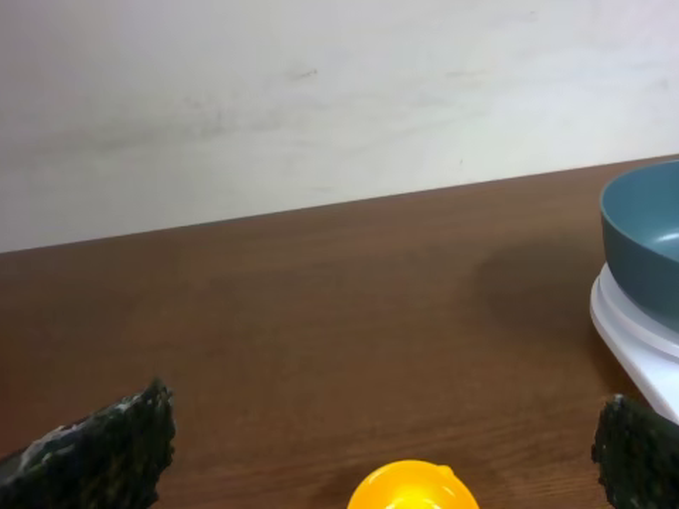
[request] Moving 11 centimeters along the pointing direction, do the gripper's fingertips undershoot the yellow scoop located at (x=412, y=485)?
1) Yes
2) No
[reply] 2)
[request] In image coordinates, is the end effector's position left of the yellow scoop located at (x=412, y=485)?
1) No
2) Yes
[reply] 2)
